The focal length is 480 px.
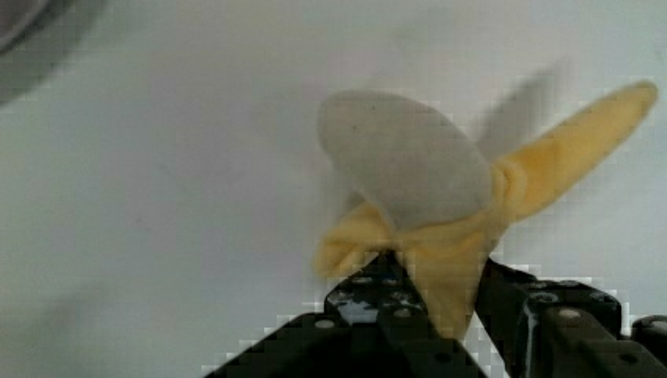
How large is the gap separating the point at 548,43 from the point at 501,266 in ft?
0.32

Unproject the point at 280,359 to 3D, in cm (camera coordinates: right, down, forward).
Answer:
(-1.2, 3.4, 9.3)

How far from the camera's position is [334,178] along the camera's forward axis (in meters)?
0.19

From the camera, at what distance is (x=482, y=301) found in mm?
158

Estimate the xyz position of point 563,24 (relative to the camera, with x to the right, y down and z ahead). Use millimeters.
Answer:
(88, -64, 194)

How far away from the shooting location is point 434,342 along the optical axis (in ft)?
0.30

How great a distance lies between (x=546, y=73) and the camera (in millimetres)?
193

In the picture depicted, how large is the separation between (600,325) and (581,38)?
5.09 inches

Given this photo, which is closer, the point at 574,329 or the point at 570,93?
the point at 574,329

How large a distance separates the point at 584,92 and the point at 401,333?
14.1 cm

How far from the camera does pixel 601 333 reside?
10.4cm

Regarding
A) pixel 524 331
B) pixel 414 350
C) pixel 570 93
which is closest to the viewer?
pixel 414 350

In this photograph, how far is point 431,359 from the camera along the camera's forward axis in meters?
0.09

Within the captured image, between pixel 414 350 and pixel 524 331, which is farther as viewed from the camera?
pixel 524 331

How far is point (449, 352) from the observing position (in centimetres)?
8.7

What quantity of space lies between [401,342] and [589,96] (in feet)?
0.49

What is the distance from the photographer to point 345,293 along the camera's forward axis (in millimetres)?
126

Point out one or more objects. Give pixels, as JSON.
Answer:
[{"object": "half-peeled banana", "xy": [428, 189]}]
